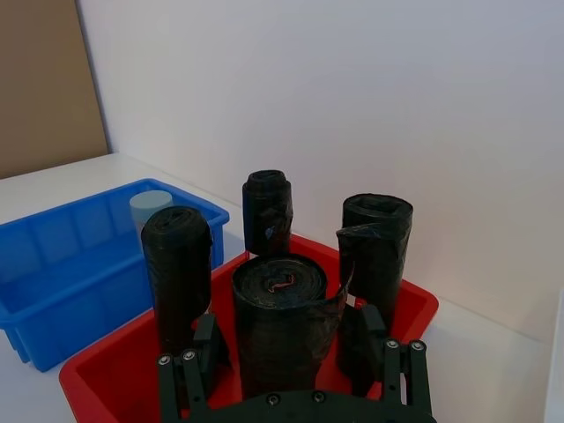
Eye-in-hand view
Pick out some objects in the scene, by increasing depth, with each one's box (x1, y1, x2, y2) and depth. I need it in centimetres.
- red plastic bin: [60, 235, 438, 423], 25.3 cm
- blue plastic basket: [0, 179, 229, 371], 42.2 cm
- brown cardboard panel: [0, 0, 108, 178], 71.3 cm

